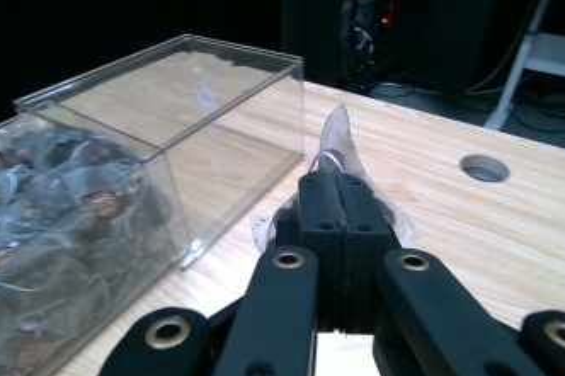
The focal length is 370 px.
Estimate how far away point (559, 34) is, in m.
1.618
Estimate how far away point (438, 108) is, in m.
1.815
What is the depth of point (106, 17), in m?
1.152
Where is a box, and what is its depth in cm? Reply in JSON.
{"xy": [102, 186], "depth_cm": 23.5}
